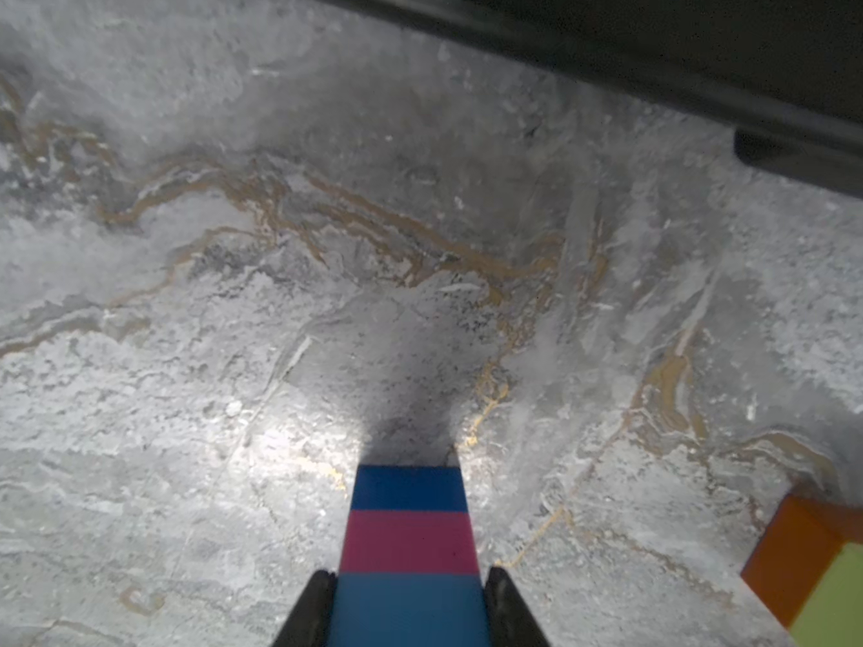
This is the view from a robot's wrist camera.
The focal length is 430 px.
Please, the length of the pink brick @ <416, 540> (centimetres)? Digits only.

2.8

